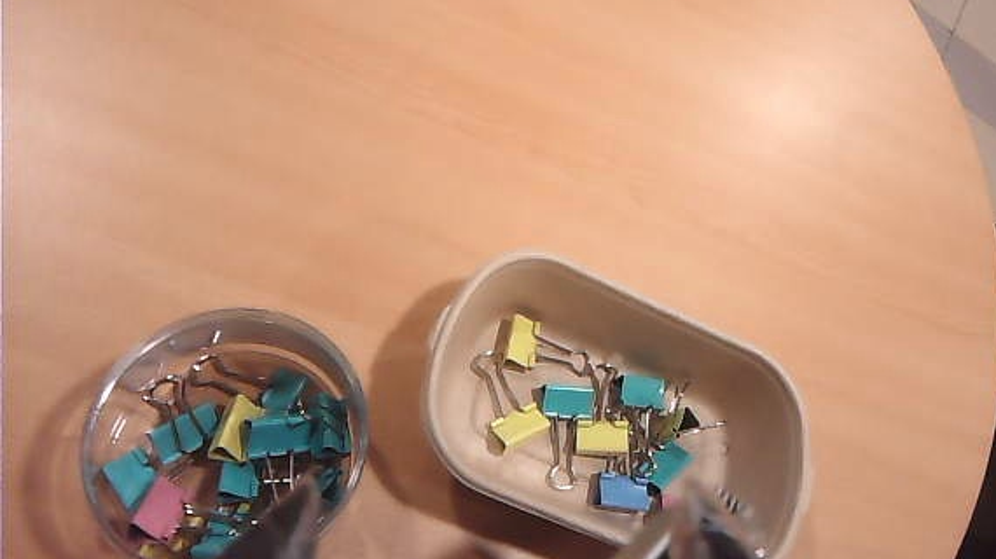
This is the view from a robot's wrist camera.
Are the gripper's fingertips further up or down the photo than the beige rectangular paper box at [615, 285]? down
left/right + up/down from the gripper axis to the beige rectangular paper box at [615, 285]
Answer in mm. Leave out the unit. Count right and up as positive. (27, -146)
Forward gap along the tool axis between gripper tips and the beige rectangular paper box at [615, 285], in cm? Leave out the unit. 25
